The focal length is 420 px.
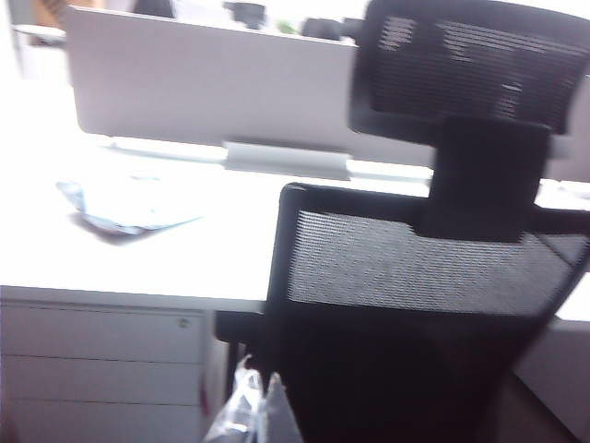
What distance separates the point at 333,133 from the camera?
1.25 metres

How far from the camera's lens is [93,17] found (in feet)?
3.44

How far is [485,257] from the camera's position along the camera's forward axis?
56.3 cm

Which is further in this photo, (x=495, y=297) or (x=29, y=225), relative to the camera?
(x=29, y=225)

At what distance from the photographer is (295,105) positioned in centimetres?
119.7

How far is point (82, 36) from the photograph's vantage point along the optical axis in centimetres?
106.7

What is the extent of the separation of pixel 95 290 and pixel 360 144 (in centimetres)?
88.3

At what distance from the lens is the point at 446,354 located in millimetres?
689

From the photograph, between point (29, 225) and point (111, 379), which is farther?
point (111, 379)

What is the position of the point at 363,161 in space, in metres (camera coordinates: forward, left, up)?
(1.306, -0.190, 0.192)

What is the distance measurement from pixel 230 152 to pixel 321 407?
74.3 cm

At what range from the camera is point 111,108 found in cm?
116.2

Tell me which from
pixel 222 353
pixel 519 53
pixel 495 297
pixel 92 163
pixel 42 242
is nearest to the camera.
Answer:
pixel 519 53

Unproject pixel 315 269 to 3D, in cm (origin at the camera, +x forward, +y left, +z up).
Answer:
(56.9, -1.8, -6.4)

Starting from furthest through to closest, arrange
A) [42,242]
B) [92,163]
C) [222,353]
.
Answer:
[92,163]
[222,353]
[42,242]

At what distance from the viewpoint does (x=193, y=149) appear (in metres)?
1.25

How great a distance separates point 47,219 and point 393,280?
645mm

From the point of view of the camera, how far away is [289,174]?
3.896ft

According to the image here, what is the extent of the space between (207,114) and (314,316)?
2.544 feet

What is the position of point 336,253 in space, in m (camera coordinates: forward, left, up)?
(0.547, -0.045, -0.040)

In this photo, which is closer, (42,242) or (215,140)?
(42,242)

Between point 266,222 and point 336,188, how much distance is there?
1.413ft

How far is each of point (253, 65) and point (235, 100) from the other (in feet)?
0.35
